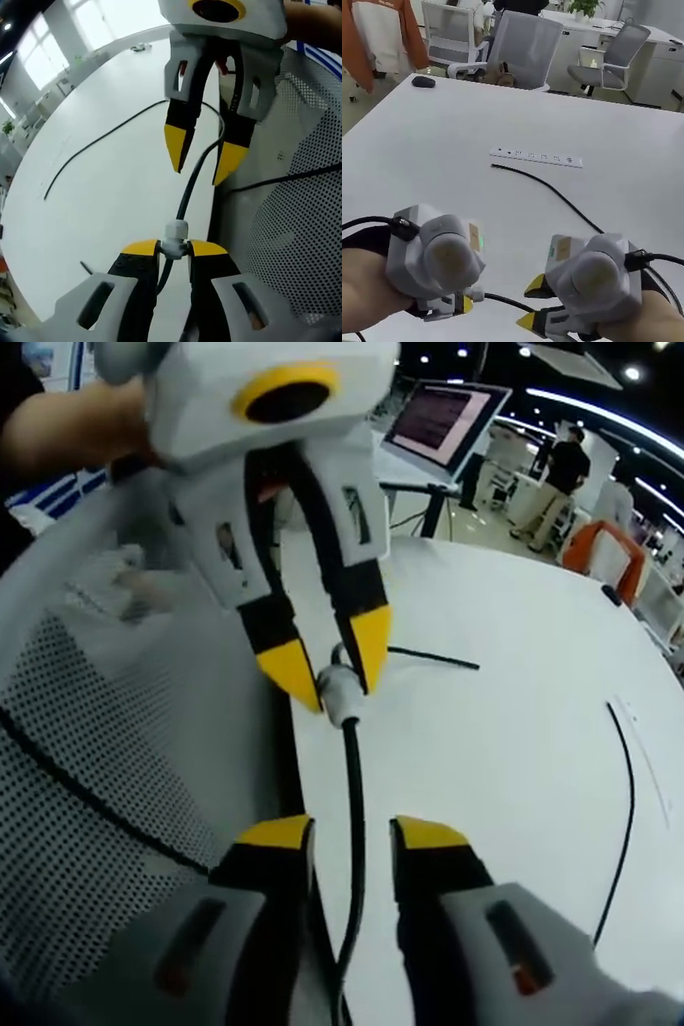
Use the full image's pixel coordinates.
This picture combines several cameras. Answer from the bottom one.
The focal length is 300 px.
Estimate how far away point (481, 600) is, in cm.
48.5
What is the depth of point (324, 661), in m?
0.34
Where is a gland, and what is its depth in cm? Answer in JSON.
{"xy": [341, 686], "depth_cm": 14.5}
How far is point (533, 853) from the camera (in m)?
0.23
